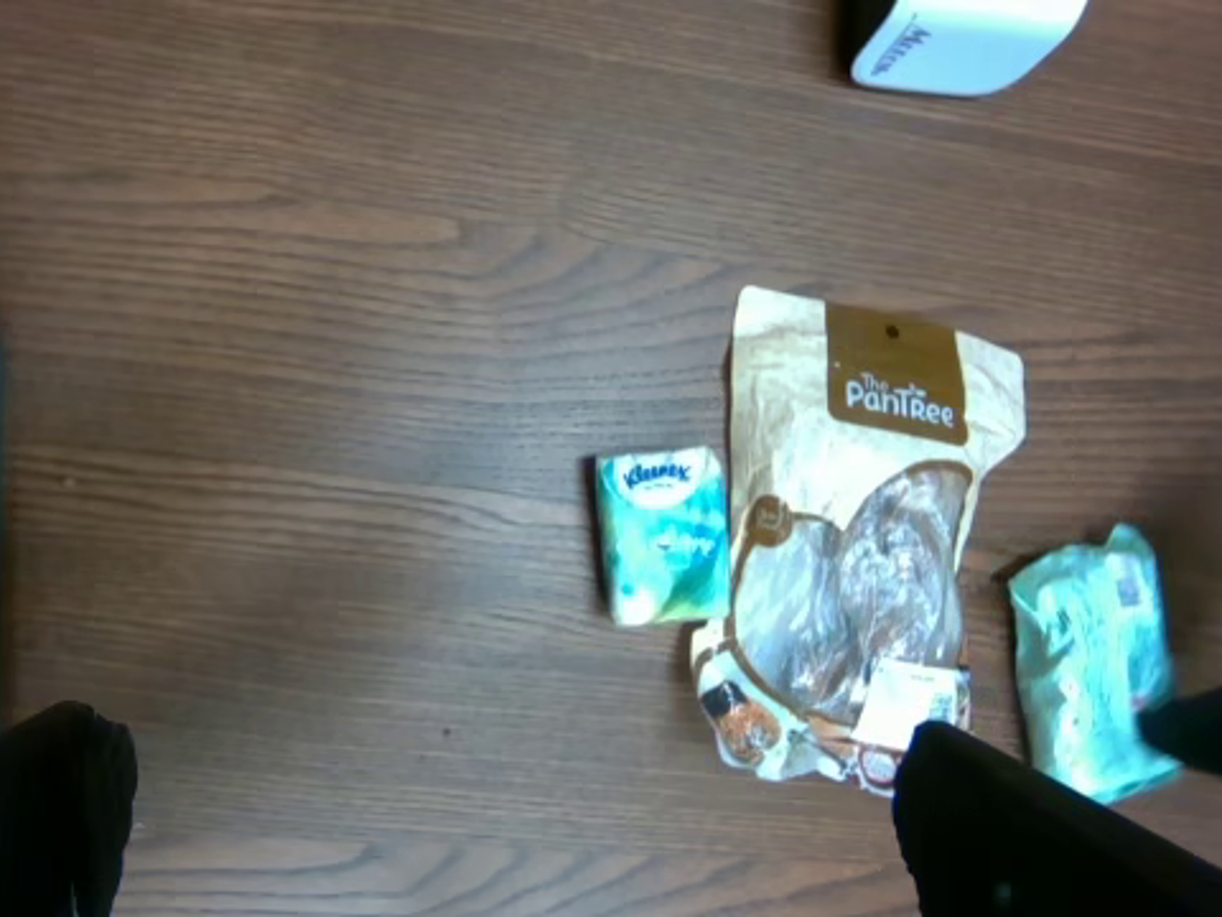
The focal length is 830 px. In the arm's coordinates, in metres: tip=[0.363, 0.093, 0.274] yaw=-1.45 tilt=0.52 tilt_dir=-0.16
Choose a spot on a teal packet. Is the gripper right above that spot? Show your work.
Teal packet: at (1088, 599)
Where the gripper would land: (407, 562)
Error right in the image: about 0.329 m
Error up in the image: about -0.018 m
Image right, in the arm's axes = (cos(yaw), sin(yaw)) = (cos(-1.45), sin(-1.45)) = (0.121, -0.993)
Image up, in the arm's axes = (-sin(yaw), cos(yaw)) = (0.993, 0.121)
Move = error right * image right + error up * image up = 0.329 * (0.121, -0.993) + (-0.018) * (0.993, 0.121) = (0.022, -0.329) m
Target = tip + move = (0.363, 0.093) + (0.022, -0.329) = (0.385, -0.236) m
Length of the move = sqrt(0.022^2 + (-0.329)^2) = 0.330 m
Lined up (within 0.02 m)? 0.330 >= 0.02, so no
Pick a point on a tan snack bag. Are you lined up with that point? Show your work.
Tan snack bag: at (877, 416)
Where the gripper would land: (407, 562)
Error right in the image: about 0.212 m
Error up in the image: about 0.068 m
Image right, in the arm's axes = (cos(yaw), sin(yaw)) = (cos(-1.45), sin(-1.45)) = (0.121, -0.993)
Image up, in the arm's axes = (-sin(yaw), cos(yaw)) = (0.993, 0.121)
Move = error right * image right + error up * image up = 0.212 * (0.121, -0.993) + 0.068 * (0.993, 0.121) = (0.093, -0.202) m
Target = tip + move = (0.363, 0.093) + (0.093, -0.202) = (0.456, -0.109) m
Length of the move = sqrt(0.093^2 + (-0.202)^2) = 0.222 m
Lined up (within 0.02 m)? 0.222 >= 0.02, so no
